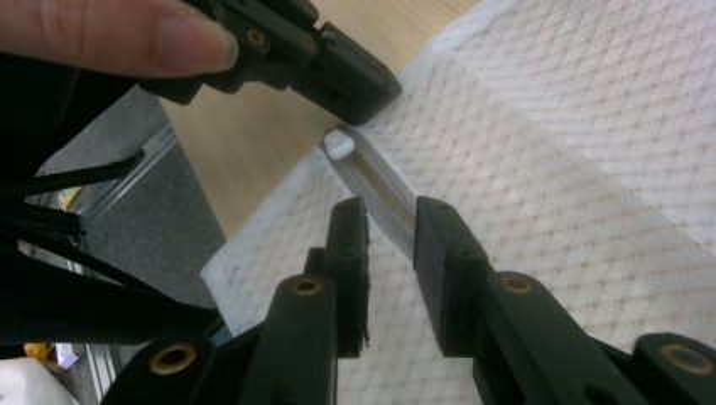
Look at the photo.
Need to know the nearer one: pixel <233, 216> or pixel <345, 237>.
pixel <345, 237>
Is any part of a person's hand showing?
Yes, part of a hand can be seen at the top left.
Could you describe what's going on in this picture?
Two black gripper jaws reach toward a narrow, clear item with a white end, lying on a textured white cloth. A hand is near another black mechanical part at the upper left. The cloth lies over a light wooden surface, with a grey floor below.
Which object, pixel <80, 280> or pixel <409, 301>, has more distance to the camera?
pixel <80, 280>
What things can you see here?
Black gripper jaws, a hand, white cloth, a narrow clear item, a wooden surface, grey floor
Estimate how far from the lens the point located at <380, 191> is. I need it in mm.
153 mm
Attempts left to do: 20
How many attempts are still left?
There are 20 attempts left.
